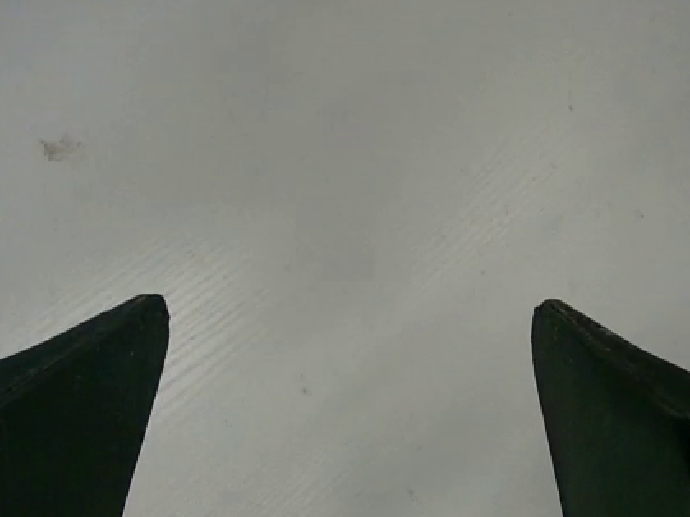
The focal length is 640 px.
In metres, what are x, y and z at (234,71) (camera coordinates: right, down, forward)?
(-0.059, -0.100, 0.342)

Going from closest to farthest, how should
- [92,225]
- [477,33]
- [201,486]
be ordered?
[201,486] → [92,225] → [477,33]

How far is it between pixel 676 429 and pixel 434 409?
0.778ft

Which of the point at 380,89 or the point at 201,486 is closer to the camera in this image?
the point at 201,486

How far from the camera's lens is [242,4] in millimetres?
350

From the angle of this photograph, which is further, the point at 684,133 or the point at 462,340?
the point at 684,133

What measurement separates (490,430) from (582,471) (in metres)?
0.201

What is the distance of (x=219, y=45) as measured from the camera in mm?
345

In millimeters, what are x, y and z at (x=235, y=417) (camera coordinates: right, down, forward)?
(-51, 75, 307)

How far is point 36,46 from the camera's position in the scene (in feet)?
1.128

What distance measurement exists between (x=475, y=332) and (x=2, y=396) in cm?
25.4

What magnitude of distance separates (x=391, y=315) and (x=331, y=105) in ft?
0.378

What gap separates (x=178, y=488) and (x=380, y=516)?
94mm

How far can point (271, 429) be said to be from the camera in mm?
307

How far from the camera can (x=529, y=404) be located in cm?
31.0

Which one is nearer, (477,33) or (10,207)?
(10,207)

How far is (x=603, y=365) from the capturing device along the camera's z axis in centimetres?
10.2

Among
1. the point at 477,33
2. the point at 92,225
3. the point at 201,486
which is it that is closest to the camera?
the point at 201,486

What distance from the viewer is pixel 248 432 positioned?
0.306 meters

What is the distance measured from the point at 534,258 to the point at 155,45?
0.231 meters

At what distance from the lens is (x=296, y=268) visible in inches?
12.66

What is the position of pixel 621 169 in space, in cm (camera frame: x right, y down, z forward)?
(14.7, -4.7, 33.4)

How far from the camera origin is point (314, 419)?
12.11 inches
